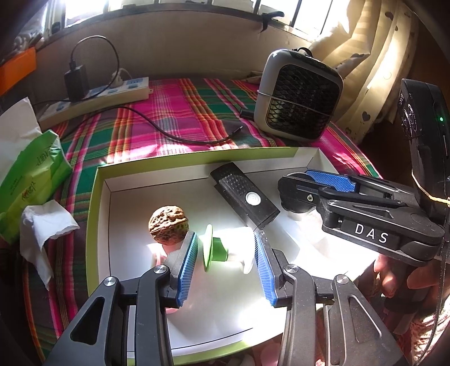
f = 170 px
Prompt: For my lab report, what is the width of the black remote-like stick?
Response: approximately 2.8 cm

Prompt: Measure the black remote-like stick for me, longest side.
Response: approximately 6.4 cm

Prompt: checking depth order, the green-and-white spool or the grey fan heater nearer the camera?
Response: the green-and-white spool

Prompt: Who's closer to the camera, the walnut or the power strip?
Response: the walnut

